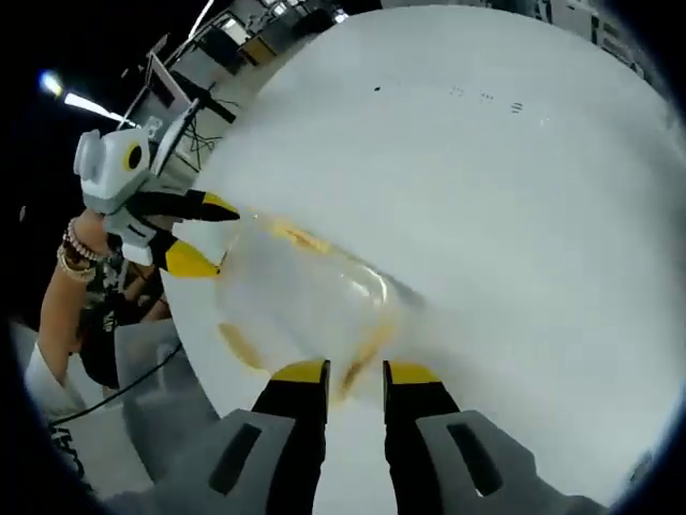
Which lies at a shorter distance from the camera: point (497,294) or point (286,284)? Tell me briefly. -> Looks like point (497,294).
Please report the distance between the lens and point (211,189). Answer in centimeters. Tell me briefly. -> About 45.0 cm.
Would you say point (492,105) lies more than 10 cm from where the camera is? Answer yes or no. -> Yes
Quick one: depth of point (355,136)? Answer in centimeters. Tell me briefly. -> It's 27.9 cm away.
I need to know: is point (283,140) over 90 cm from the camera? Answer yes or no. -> No
